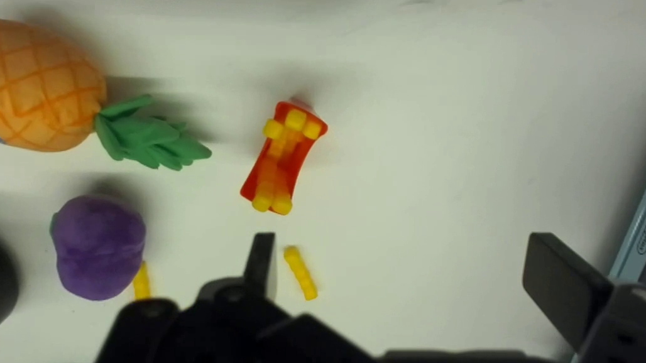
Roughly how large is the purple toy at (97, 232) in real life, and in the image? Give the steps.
True size ≈ 8.0 cm
Edges: (89, 299), (102, 196)
Apparent size = √((102 - 89)² + (299 - 196)²) = 104 px
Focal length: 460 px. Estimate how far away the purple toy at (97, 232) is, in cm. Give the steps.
Distance from the camera = focal length · true size / apparent size = 460 · 8.0 / 104 = 35.4 cm
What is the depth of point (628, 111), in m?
0.369
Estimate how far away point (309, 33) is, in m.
0.341
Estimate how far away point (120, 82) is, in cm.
35.1
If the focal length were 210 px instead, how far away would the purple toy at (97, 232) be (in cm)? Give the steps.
Distance from the camera = focal length · true size / apparent size = 210 · 8.0 / 104 = 16.2 cm
